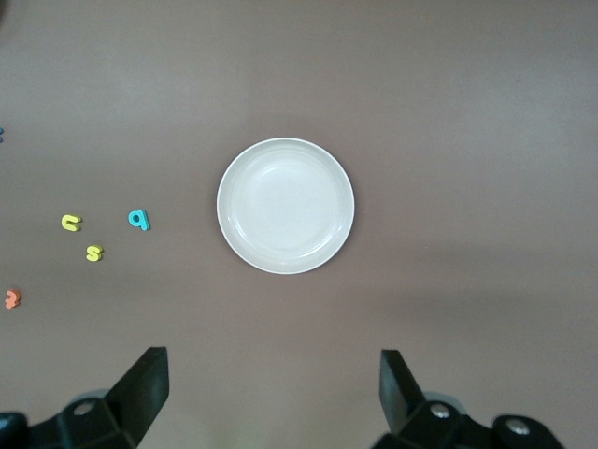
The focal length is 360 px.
i need the depth for the plate @ (x=285, y=203)
Answer: about 541 millimetres
Is the pointing axis of your fingers within 20 millimetres of the plate @ (x=285, y=203)?
Answer: no
